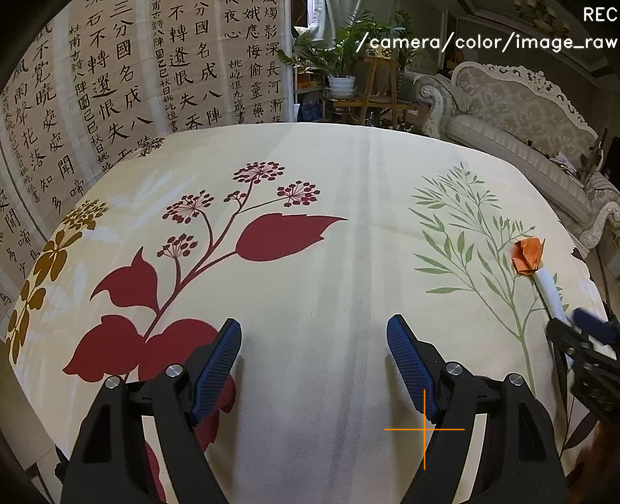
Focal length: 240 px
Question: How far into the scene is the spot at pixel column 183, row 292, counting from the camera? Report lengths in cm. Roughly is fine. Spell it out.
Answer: fifteen centimetres

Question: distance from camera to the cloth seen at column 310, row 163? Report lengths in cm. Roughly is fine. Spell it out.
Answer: twenty-six centimetres

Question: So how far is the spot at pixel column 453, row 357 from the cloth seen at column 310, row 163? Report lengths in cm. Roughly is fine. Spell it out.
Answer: twenty-four centimetres

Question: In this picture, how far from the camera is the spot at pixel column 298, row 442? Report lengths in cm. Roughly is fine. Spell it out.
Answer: nine centimetres

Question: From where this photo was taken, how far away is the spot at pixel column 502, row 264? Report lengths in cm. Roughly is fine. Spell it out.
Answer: sixteen centimetres

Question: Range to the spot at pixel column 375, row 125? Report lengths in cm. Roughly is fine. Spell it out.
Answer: one hundred twenty-seven centimetres

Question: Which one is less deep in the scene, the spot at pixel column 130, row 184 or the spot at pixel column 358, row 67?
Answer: the spot at pixel column 130, row 184

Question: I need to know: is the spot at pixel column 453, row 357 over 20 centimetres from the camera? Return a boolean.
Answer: false

